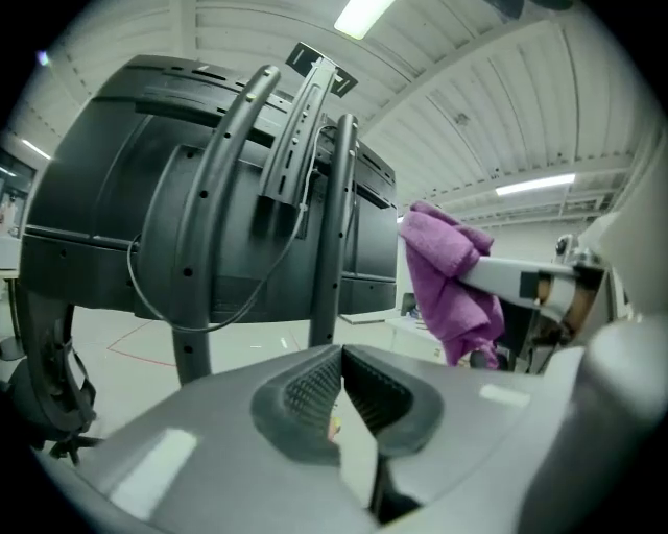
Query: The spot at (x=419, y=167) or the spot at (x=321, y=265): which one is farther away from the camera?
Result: spot at (x=419, y=167)
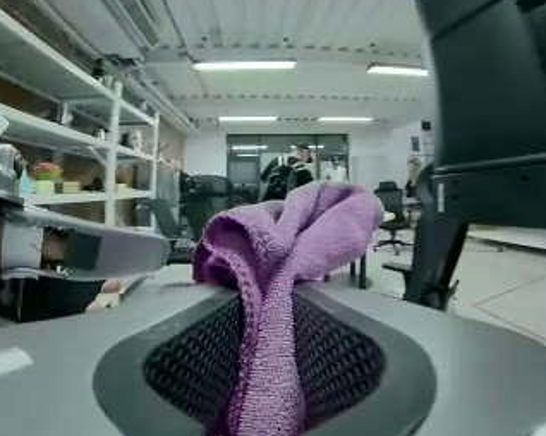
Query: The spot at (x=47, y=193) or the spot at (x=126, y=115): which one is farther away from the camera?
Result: spot at (x=126, y=115)
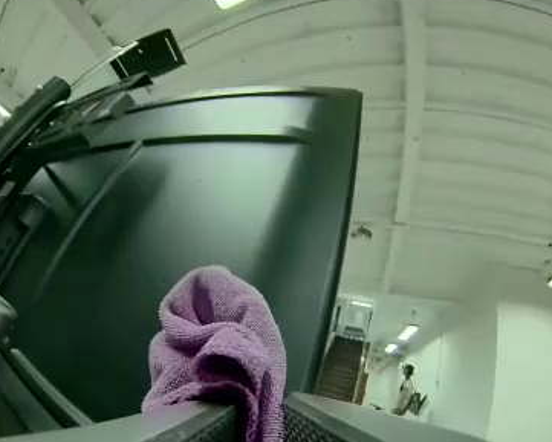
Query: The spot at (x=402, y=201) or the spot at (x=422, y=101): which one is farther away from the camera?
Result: spot at (x=402, y=201)
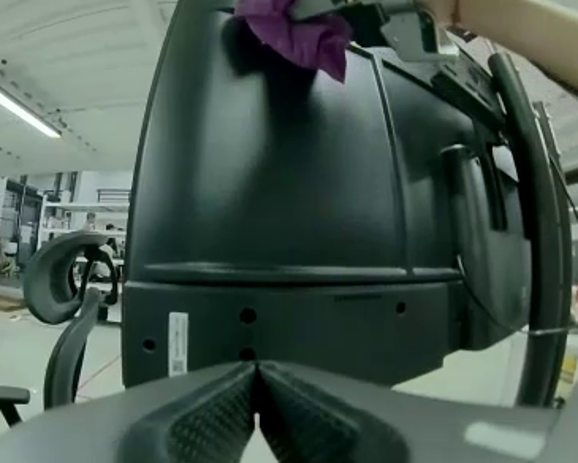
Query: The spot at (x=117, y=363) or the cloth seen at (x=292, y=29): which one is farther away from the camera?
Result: spot at (x=117, y=363)
